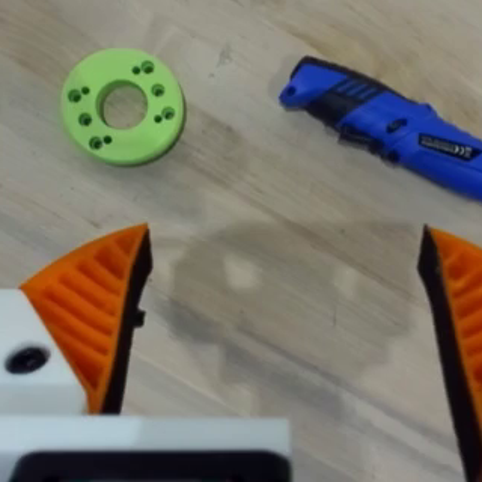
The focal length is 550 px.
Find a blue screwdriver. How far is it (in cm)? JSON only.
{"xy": [410, 131], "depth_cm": 41.2}
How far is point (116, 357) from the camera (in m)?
0.115
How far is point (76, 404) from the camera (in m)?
0.093
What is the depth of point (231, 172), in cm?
43.7
